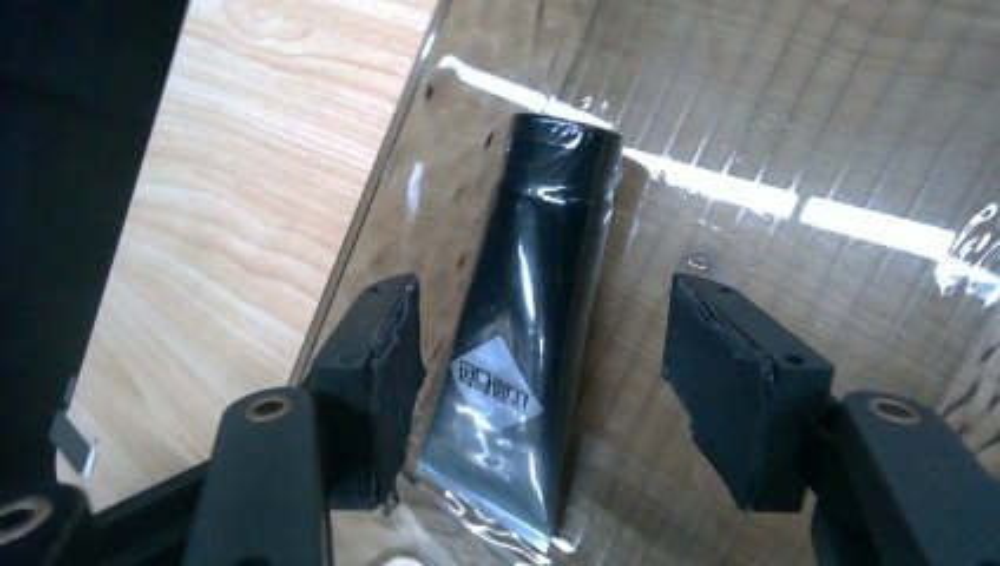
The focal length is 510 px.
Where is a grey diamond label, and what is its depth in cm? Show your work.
Pixel: (487, 376)
Edges: (472, 349), (514, 423)
Size in the image = sqrt((514 - 472)^2 + (423 - 349)^2) = 85 px
Real size ≈ 2.9 cm
Depth = focal length * real size / size in the image = 510 * 2.9 / 85 = 17.4 cm
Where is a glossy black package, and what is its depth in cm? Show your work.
Pixel: (494, 446)
Edges: (482, 513), (556, 119)
Size in the image = sqrt((556 - 482)^2 + (513 - 119)^2) = 401 px
Real size ≈ 14.4 cm
Depth = focal length * real size / size in the image = 510 * 14.4 / 401 = 18.3 cm
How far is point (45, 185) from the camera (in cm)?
88.4
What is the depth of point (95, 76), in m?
0.889
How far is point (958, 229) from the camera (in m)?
0.141
